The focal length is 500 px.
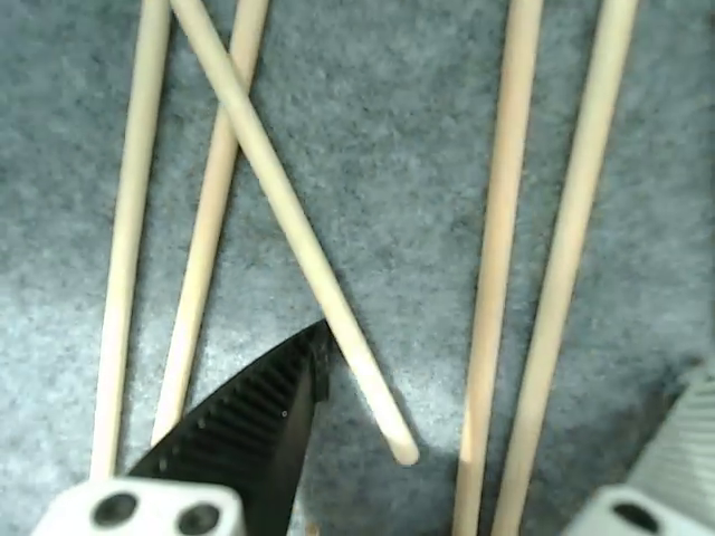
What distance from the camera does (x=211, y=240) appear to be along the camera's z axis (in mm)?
134

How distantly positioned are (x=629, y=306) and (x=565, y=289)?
0.060ft

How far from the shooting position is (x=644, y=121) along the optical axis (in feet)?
0.379

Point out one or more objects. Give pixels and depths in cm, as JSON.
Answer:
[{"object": "slanted chopstick", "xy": [292, 223], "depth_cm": 12.6}]

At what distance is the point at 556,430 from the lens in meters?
0.137

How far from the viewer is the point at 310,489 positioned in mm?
153

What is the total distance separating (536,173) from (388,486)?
0.098 metres

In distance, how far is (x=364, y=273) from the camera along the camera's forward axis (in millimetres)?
134

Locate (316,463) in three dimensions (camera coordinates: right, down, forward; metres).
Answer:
(-0.012, 0.059, 0.150)

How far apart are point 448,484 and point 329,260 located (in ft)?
0.246

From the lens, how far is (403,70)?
0.120 m

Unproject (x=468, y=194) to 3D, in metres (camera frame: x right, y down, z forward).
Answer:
(0.028, -0.017, 0.126)

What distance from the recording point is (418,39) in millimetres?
118

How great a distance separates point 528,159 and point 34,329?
148 millimetres

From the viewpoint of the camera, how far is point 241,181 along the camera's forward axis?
0.133 metres
